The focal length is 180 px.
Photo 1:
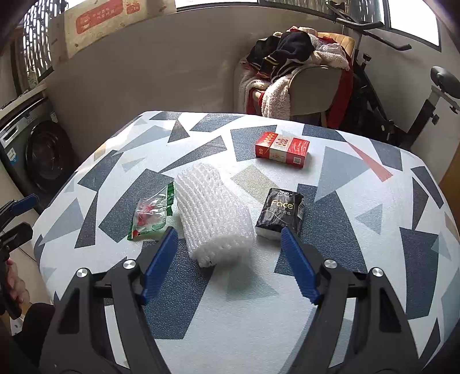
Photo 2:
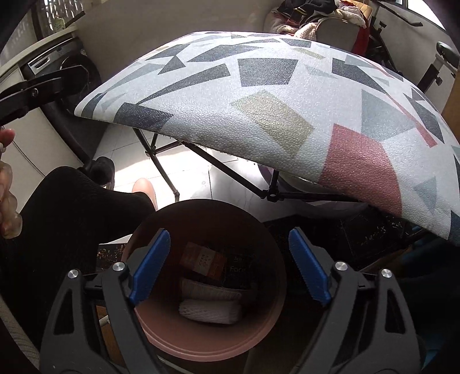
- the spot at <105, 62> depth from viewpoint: 83.5 cm
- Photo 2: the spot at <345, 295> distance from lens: 5.0 cm
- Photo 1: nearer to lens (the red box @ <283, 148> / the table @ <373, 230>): The table
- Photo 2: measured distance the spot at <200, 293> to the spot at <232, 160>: 56.9 cm
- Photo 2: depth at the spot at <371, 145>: 12.3 cm
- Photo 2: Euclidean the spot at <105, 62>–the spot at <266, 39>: 124.8 cm
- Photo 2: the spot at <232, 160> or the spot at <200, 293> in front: The spot at <200, 293>
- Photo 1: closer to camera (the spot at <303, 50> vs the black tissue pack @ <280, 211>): The black tissue pack @ <280, 211>
